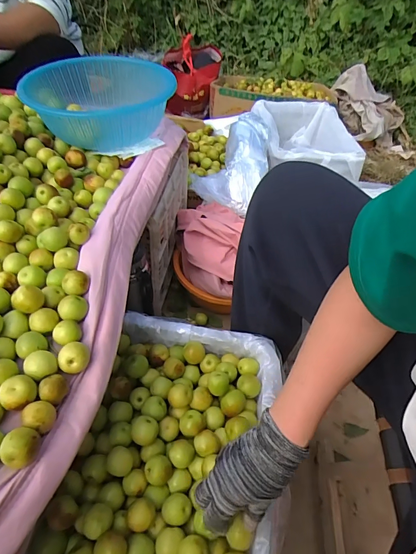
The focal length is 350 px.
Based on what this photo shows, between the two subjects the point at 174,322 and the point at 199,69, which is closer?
the point at 174,322

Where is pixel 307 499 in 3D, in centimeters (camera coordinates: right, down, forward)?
(17.8, 39.9, 63.1)

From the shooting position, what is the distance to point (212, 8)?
6.255 ft

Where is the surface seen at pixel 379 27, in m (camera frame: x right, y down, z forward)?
(0.906, -1.320, 1.861)

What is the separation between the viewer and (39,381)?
366mm

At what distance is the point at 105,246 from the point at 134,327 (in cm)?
16.5

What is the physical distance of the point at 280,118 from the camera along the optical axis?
4.685ft

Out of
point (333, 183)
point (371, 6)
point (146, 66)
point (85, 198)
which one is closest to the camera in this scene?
point (333, 183)

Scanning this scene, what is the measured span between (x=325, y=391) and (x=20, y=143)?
622 mm

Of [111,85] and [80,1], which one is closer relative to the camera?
[111,85]

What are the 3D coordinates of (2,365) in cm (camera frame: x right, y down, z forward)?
(-21.3, 9.2, 36.4)

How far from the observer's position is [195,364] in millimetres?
576

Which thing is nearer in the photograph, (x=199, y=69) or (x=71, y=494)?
(x=71, y=494)

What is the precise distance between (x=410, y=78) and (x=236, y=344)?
2.061 metres

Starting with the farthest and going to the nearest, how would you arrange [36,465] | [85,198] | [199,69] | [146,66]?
1. [199,69]
2. [146,66]
3. [85,198]
4. [36,465]

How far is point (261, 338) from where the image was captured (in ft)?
1.891

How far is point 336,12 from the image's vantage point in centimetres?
191.9

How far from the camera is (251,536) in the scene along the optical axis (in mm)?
392

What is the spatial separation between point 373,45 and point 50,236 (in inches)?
84.95

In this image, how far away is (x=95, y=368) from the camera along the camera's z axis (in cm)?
40.1

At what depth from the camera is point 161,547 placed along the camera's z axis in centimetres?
40.0

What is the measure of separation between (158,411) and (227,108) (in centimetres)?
143.4

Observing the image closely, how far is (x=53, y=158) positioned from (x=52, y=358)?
0.363 m
